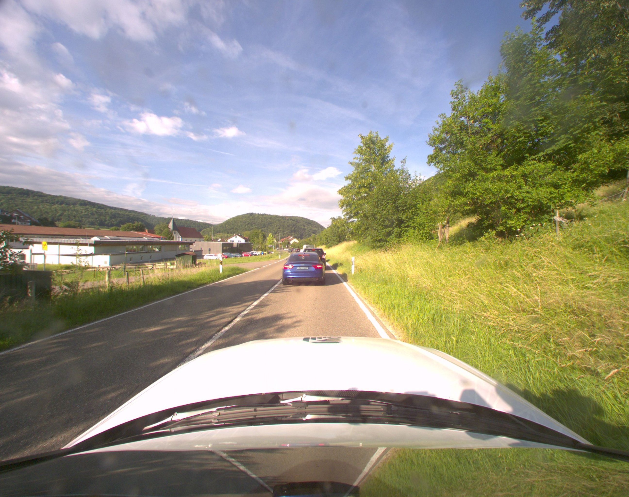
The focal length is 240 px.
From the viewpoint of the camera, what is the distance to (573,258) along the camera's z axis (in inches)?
212

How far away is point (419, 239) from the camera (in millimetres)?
18161

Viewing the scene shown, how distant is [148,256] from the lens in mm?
55781

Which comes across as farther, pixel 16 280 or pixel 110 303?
pixel 16 280

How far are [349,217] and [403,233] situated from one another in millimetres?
11220

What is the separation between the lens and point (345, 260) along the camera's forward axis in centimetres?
2304

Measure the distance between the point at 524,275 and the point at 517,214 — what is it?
3.24m

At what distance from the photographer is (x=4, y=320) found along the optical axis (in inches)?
182

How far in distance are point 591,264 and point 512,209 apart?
444 cm

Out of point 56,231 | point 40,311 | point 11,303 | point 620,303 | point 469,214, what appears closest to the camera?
point 620,303

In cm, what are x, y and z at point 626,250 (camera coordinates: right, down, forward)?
(617, 7, 473)

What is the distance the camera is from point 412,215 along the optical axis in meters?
19.6

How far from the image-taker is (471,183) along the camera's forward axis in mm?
9056

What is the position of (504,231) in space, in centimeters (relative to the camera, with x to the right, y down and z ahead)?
(730, -60, 925)

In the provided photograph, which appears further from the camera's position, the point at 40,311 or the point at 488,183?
the point at 488,183

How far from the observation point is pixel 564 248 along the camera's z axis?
5373 millimetres

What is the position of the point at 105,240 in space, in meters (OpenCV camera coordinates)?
(-47.45, -1.41, 52.26)

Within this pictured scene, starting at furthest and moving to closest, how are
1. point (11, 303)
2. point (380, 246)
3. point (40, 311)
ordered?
point (380, 246) → point (11, 303) → point (40, 311)

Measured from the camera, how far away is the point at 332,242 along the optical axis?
61048 mm

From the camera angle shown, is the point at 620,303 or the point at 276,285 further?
the point at 276,285

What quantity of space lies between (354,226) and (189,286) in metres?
23.4

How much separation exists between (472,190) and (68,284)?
44.8 feet

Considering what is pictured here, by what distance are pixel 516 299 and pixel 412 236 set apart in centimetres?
1454
